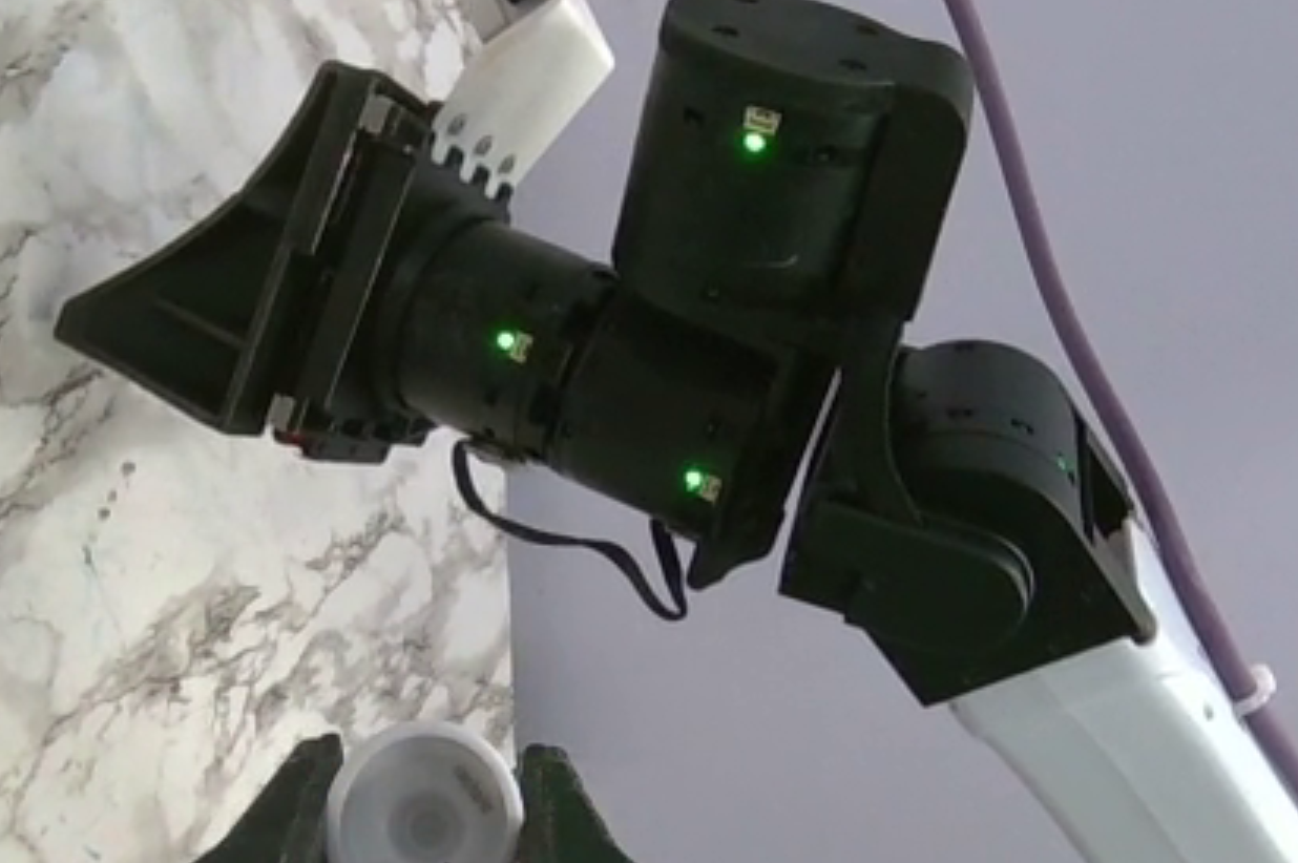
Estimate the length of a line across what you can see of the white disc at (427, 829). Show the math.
Physical size ≈ 1.8 cm
Endpoints: (329, 829), (518, 829)
Apparent size = 518 - 329 = 189 px
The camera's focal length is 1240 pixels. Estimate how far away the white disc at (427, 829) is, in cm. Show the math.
Depth = focal length * physical size / apparent size = 1240 * 1.8 / 189 = 11.8 cm
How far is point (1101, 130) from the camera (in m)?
0.640
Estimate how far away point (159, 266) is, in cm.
34.9
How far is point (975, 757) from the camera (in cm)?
76.3
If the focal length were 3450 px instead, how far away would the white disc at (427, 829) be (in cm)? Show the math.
Depth = focal length * physical size / apparent size = 3450 * 1.8 / 189 = 32.9 cm
